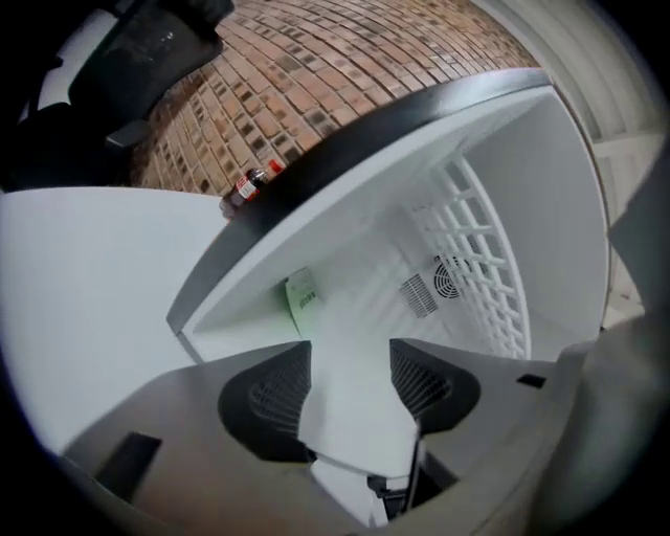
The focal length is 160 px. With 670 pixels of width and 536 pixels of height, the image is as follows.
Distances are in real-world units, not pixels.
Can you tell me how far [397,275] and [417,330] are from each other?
0.121 m

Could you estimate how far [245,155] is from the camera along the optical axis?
0.406 metres

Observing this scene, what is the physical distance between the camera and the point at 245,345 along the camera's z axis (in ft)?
0.466

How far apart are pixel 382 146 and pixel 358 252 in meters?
0.235

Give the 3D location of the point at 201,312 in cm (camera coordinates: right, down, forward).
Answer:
(-8.3, 2.7, 7.4)

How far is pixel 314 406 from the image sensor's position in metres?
0.183

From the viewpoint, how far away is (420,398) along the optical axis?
60 millimetres

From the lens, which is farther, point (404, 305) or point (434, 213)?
point (404, 305)

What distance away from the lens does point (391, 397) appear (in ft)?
0.864

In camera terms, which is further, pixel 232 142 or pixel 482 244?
pixel 232 142

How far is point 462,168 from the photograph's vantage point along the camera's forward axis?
89mm

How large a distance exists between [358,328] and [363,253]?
0.148 m

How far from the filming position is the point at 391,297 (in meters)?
0.290

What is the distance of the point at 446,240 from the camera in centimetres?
16.7

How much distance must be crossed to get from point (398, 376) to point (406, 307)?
228mm

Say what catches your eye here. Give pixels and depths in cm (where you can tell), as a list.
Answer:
- wire rack (476, 262)
- open white fridge (366, 251): 28.5 cm
- red-capped bottle (248, 184)
- green bottle (303, 297)

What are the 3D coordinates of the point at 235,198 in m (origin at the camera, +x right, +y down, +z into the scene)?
(-0.217, -0.140, 0.270)

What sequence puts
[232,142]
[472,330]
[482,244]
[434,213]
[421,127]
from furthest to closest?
[232,142], [472,330], [434,213], [482,244], [421,127]
